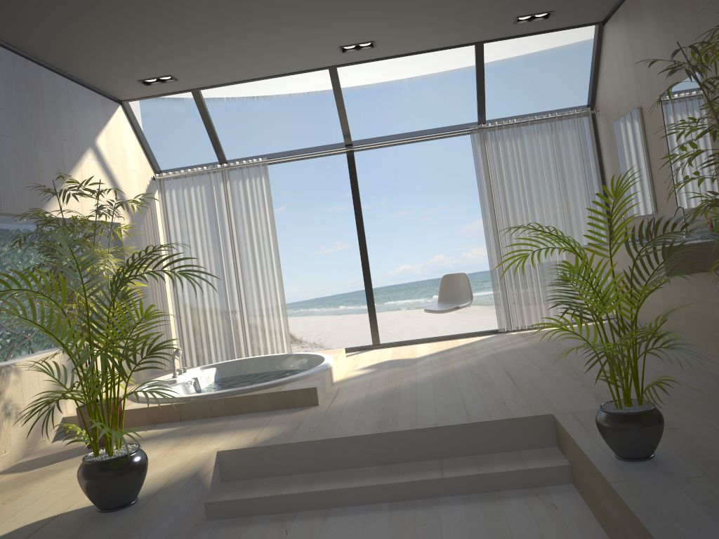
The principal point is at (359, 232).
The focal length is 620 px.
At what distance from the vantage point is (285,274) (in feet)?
53.5

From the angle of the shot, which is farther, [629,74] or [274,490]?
[629,74]

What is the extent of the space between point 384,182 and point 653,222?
11801 mm

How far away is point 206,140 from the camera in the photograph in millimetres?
15889

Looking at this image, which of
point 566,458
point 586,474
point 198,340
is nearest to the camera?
point 586,474

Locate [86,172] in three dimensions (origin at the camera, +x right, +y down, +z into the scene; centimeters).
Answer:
(-227, -49, 515)

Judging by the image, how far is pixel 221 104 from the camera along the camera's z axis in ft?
52.9

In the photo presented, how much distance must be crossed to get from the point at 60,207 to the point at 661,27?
433 centimetres

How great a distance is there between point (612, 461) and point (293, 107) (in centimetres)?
1505

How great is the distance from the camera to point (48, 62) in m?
4.75

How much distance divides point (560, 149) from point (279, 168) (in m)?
11.2

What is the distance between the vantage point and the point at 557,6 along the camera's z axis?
16.6 ft

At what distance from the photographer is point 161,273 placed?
637 centimetres

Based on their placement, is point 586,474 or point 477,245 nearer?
point 586,474

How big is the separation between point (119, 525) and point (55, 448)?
1.77m

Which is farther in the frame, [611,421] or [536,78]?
[536,78]

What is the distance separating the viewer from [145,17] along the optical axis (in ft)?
13.8

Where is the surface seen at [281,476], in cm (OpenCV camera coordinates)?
(-42, 133, 340)

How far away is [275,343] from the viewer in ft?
20.9

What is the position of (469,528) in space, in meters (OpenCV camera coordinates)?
(0.47, 1.28, 2.68)

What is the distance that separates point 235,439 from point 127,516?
1.02 metres

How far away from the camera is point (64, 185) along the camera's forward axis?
4.80 m

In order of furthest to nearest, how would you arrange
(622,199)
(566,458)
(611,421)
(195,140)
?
(195,140) → (622,199) → (566,458) → (611,421)
